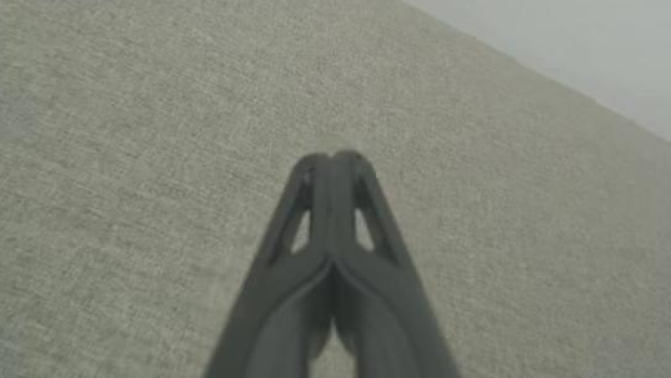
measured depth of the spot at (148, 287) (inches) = 8.0
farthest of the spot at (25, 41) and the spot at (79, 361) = spot at (25, 41)
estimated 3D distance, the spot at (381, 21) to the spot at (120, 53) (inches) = 7.8
